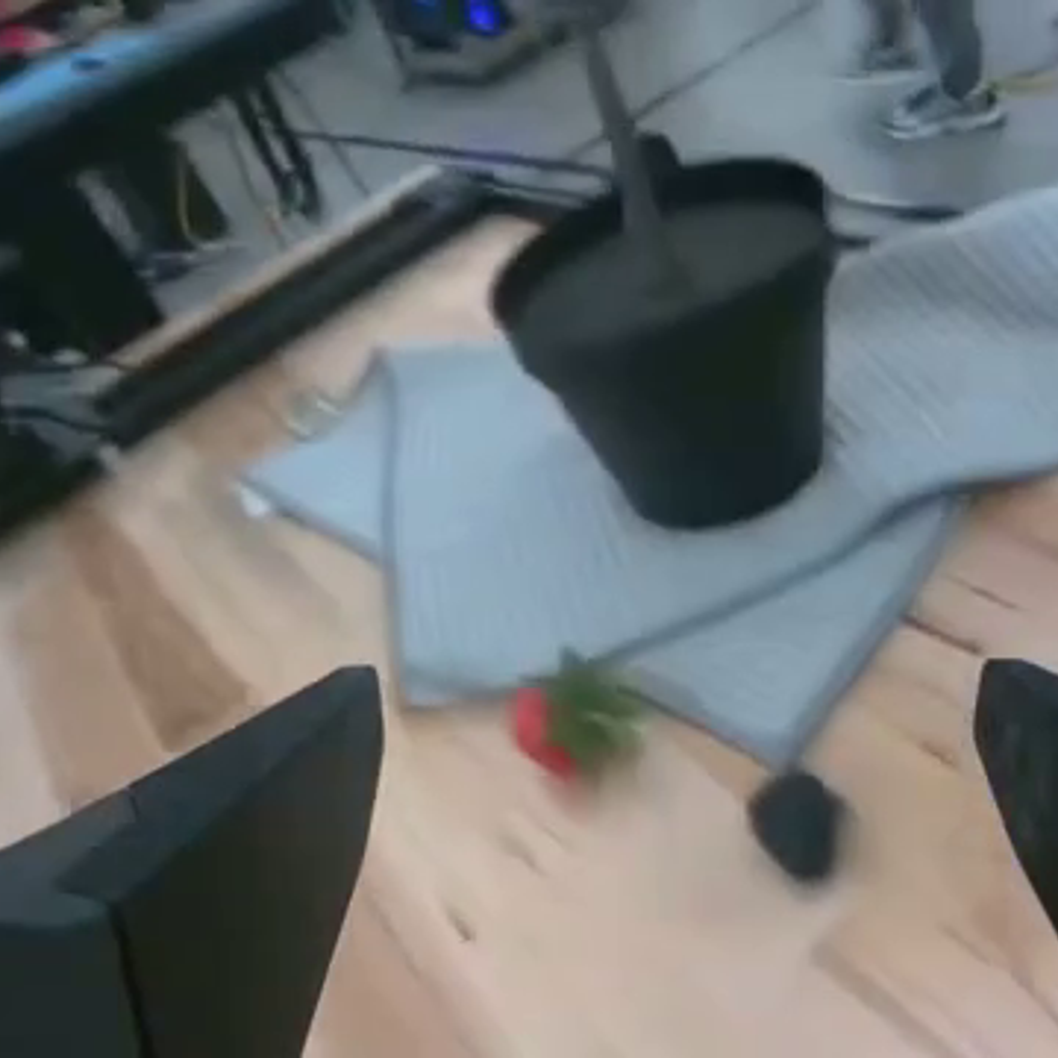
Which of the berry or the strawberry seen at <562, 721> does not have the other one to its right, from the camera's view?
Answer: the berry
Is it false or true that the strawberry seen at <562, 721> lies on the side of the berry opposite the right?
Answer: true
